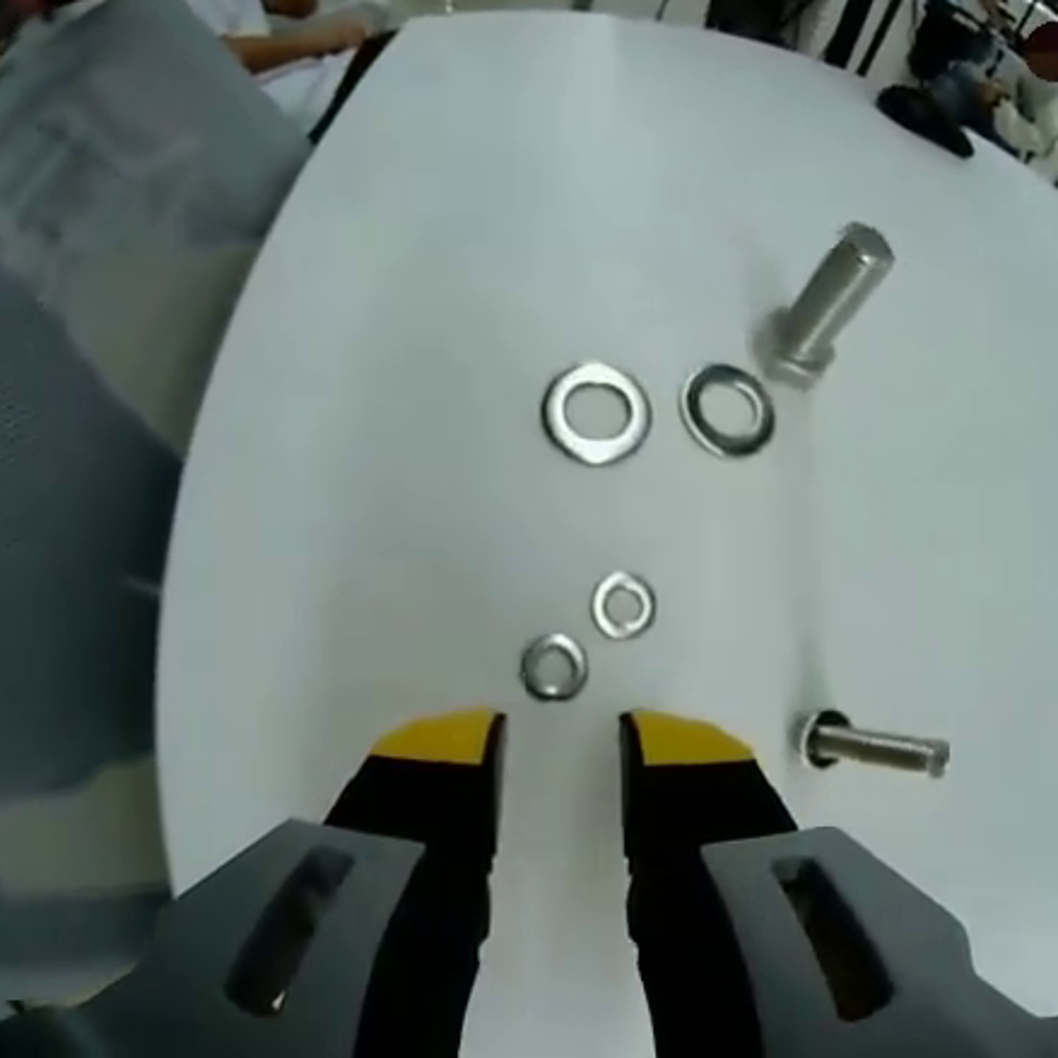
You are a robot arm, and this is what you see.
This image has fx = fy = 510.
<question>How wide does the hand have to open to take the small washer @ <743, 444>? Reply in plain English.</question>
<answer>3.3 cm wide.</answer>
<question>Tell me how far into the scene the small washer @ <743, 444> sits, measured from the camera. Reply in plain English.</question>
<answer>The small washer @ <743, 444> sits about 16.0 cm away.</answer>
